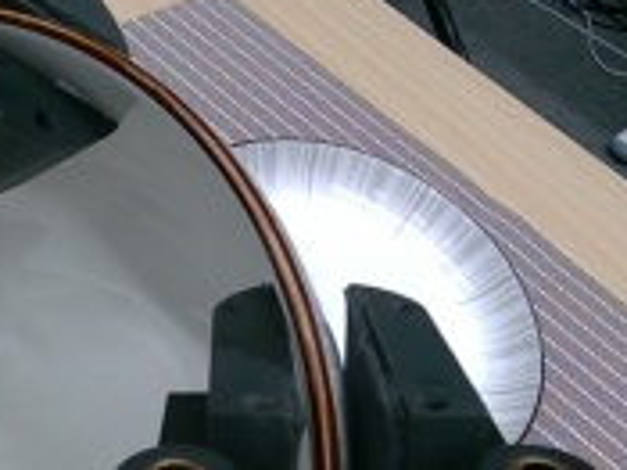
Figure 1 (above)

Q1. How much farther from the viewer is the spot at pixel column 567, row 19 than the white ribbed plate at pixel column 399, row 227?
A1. 1.712 meters

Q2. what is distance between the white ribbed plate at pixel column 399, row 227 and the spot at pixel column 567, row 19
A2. 1.895 meters

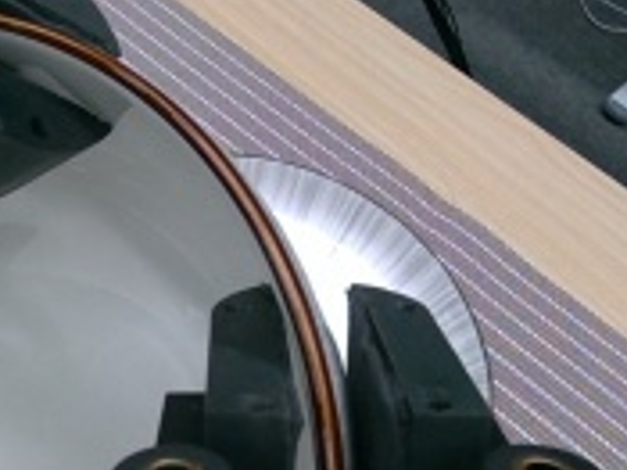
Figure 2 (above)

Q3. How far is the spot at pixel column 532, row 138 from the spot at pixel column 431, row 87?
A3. 0.066 meters

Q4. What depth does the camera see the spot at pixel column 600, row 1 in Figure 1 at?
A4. 2.227 meters

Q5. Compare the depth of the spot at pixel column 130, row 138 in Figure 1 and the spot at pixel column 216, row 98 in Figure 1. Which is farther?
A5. the spot at pixel column 216, row 98 in Figure 1

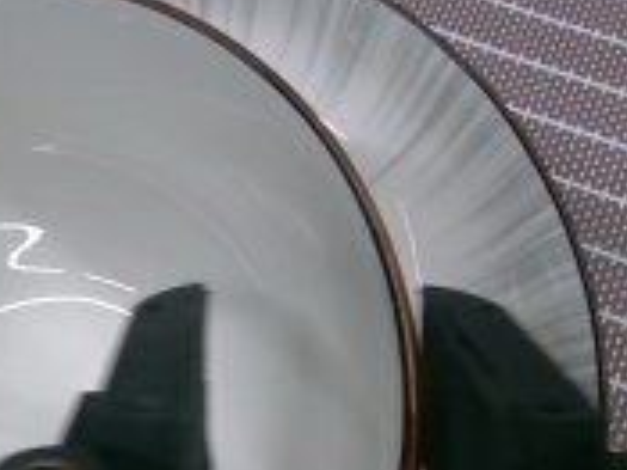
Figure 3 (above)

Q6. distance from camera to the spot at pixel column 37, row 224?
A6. 0.137 meters

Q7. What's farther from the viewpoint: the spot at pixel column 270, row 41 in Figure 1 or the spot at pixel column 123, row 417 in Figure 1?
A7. the spot at pixel column 270, row 41 in Figure 1

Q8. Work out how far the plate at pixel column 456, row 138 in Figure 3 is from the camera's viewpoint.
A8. 0.151 meters

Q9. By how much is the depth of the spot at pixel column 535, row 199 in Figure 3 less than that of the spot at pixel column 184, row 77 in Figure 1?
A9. 0.297 meters

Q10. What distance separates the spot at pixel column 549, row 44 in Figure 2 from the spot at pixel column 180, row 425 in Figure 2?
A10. 1.891 meters

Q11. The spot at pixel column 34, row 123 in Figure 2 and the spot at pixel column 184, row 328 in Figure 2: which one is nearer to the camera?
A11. the spot at pixel column 34, row 123 in Figure 2

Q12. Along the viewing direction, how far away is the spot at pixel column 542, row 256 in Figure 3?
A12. 0.138 meters

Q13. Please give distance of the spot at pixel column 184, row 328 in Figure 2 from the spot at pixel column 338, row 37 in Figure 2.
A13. 0.383 meters

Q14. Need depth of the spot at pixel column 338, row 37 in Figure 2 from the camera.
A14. 0.478 meters

